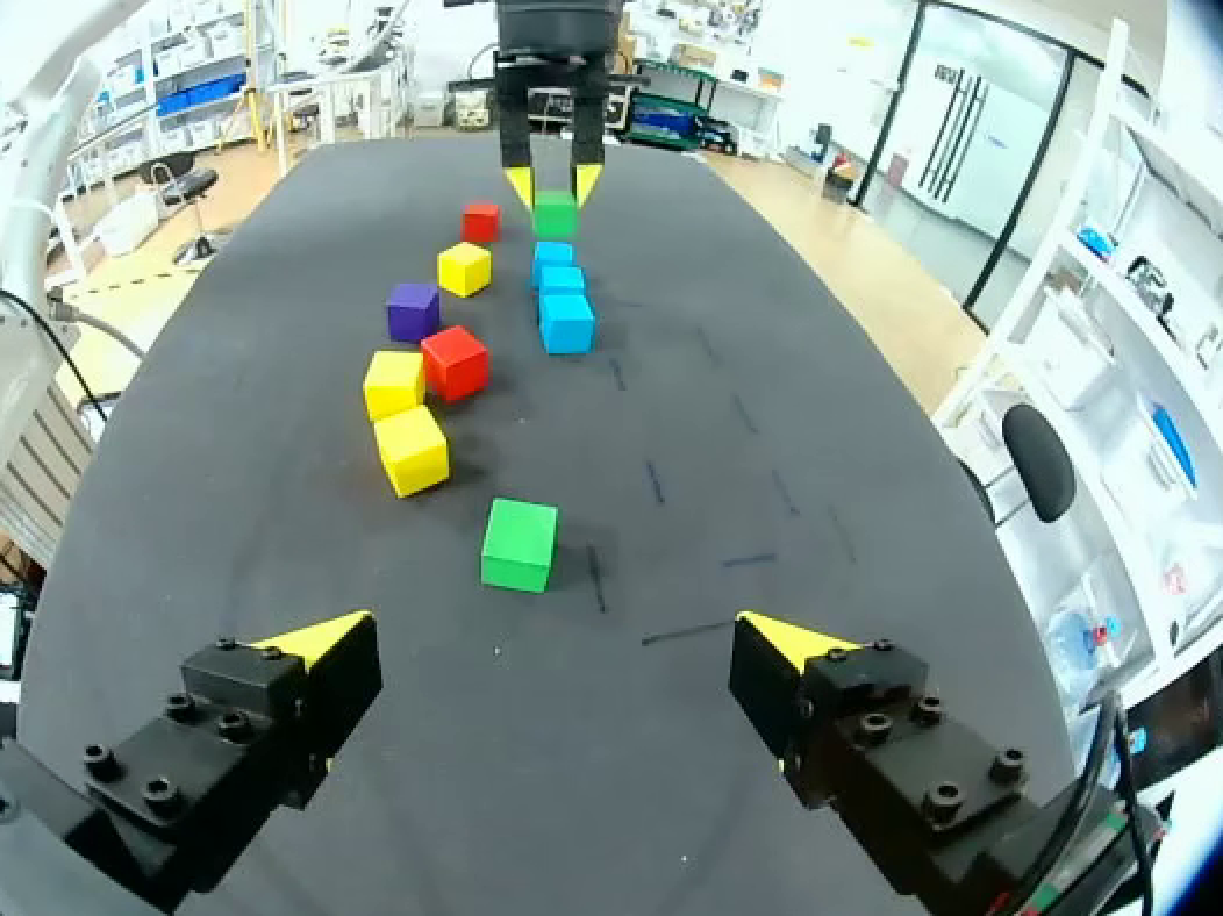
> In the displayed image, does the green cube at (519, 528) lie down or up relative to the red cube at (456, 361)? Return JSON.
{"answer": "down"}
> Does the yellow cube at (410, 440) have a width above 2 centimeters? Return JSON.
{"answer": true}
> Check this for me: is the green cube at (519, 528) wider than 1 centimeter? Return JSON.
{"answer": true}
